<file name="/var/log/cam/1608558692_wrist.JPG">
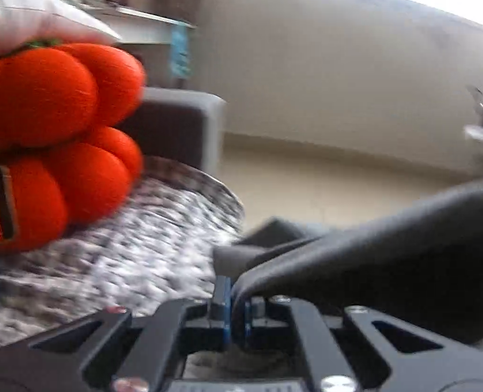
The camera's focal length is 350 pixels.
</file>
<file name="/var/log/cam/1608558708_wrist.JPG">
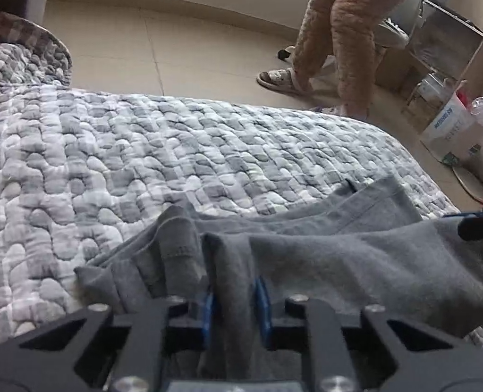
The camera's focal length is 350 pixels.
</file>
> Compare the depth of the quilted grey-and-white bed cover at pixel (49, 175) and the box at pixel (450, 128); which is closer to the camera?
the quilted grey-and-white bed cover
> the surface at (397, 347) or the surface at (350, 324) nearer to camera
the surface at (397, 347)
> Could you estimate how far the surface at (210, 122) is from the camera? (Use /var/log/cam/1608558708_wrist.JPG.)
approximately 35.8 centimetres
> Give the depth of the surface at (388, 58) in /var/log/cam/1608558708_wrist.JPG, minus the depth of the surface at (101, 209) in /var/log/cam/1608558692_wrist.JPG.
163.2 centimetres
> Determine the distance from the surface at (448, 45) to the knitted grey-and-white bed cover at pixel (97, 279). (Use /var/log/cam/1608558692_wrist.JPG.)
approximately 234.1 centimetres
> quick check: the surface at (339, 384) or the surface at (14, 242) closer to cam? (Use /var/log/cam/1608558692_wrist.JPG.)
the surface at (339, 384)
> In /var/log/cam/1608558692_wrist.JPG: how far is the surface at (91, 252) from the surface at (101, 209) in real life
approximately 8.3 centimetres
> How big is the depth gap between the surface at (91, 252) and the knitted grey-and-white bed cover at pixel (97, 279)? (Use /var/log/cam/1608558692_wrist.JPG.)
approximately 5.7 centimetres
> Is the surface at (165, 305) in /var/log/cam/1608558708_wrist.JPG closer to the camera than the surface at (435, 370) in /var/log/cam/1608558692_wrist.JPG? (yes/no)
no
